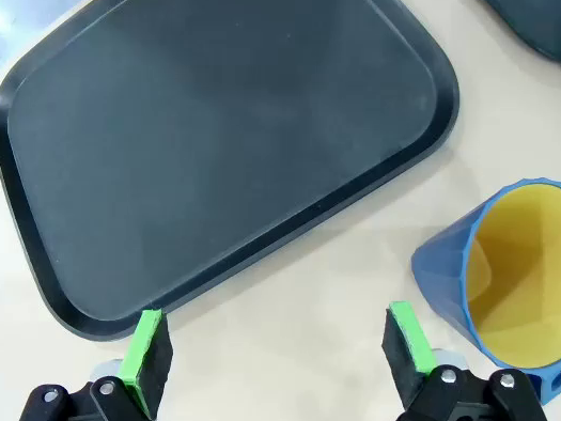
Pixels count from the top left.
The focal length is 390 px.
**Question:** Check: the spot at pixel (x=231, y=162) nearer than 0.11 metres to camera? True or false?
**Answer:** False.

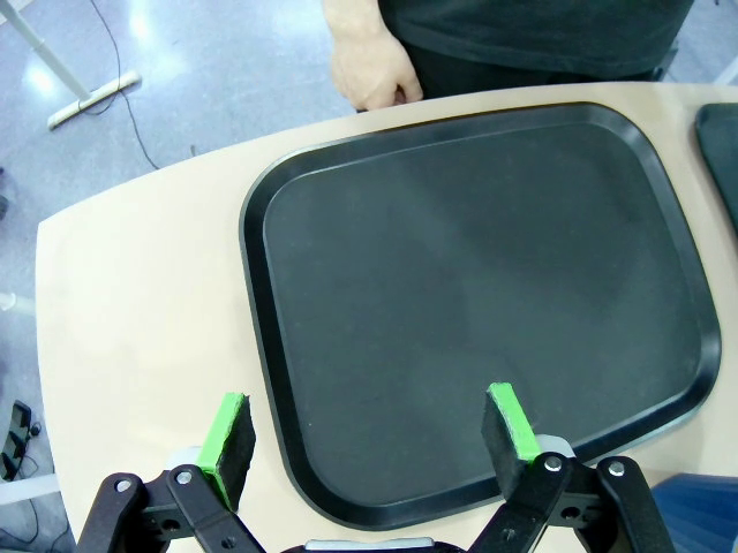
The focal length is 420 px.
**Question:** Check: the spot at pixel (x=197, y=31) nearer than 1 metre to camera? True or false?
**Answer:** False.

